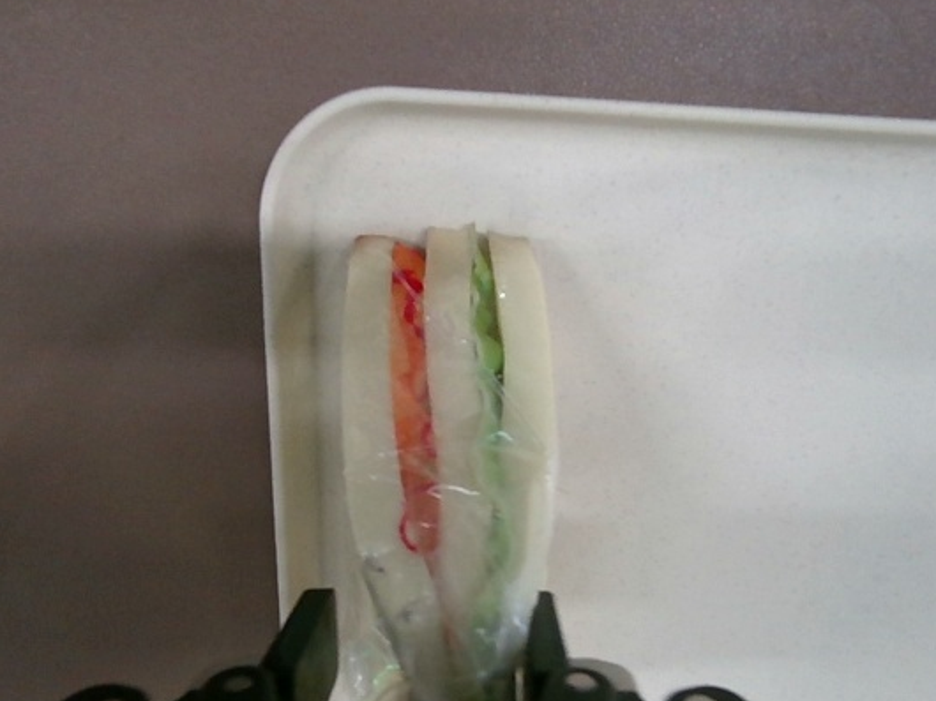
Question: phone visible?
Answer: No

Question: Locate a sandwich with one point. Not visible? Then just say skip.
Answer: (451, 502)

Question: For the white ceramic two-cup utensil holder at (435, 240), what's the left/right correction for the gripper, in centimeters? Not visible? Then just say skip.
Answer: skip

